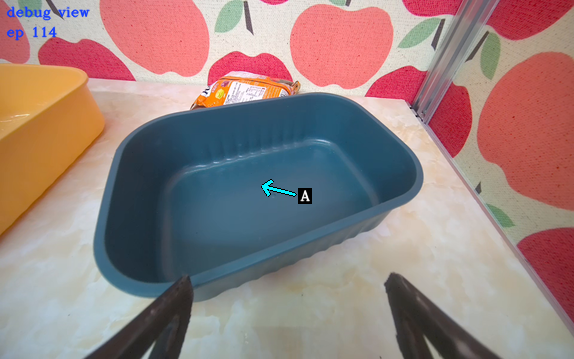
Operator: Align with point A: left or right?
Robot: Left.
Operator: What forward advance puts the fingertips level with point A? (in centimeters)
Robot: Approx. 13.4cm.
